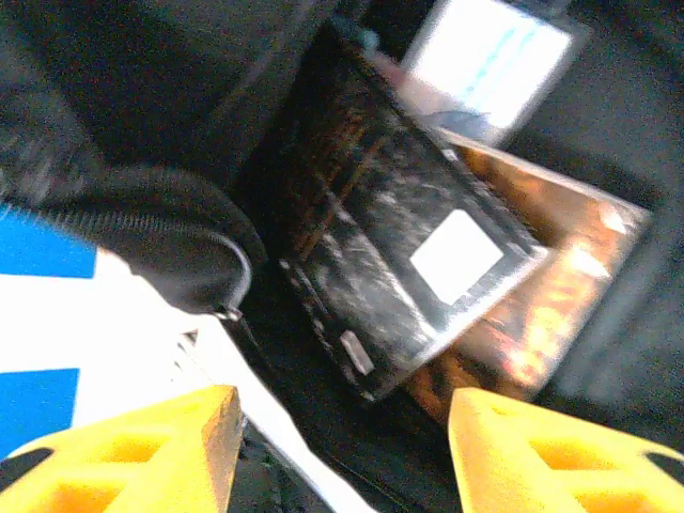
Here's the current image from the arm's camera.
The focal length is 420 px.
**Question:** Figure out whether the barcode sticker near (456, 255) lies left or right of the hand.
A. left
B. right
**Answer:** B

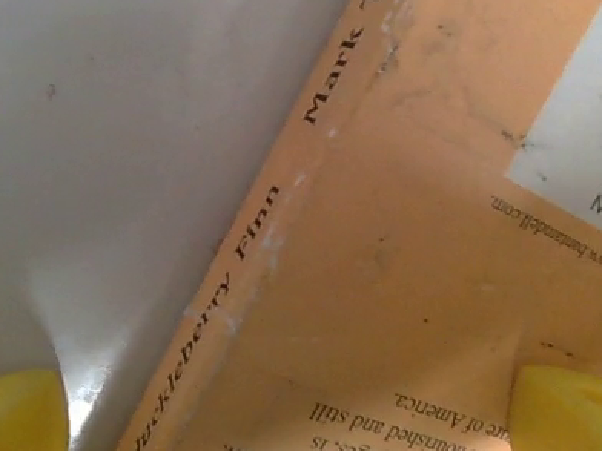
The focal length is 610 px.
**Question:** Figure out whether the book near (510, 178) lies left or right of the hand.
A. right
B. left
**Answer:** A

